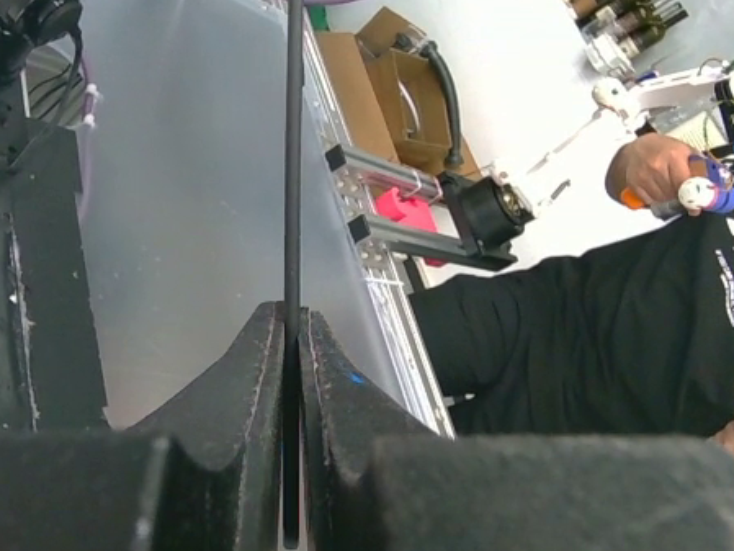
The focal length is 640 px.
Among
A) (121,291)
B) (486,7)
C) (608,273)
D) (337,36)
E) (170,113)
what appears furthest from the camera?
(486,7)

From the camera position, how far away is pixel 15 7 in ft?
1.279

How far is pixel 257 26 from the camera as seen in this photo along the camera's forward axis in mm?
862

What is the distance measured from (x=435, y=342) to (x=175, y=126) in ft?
1.637

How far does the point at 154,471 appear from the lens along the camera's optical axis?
0.032 meters

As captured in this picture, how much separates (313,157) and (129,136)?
288 millimetres

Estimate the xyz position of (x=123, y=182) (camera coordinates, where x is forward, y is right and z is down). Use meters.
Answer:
(0.548, -0.216, -0.083)

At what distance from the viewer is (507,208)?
3.390ft

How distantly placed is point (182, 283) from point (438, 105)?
1811 millimetres

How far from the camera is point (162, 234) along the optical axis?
1.838 ft

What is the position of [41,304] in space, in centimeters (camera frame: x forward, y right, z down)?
(43.6, -23.2, 2.1)

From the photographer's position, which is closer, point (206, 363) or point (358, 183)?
point (206, 363)

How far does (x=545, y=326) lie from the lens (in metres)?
1.029

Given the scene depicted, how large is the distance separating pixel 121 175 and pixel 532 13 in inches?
82.59

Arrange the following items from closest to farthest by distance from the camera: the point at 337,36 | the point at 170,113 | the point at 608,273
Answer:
1. the point at 170,113
2. the point at 608,273
3. the point at 337,36

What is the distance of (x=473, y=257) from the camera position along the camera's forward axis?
3.350ft

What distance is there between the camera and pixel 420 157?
7.109 ft

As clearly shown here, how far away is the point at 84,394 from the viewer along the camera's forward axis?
1.425 ft

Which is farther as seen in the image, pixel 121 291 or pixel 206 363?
pixel 206 363

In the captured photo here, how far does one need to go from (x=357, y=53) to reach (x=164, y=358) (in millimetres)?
1835

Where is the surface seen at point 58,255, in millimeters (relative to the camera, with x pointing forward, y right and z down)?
(462, -233, -14)

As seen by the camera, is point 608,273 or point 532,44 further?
point 532,44

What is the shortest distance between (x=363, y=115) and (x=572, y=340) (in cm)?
120.1
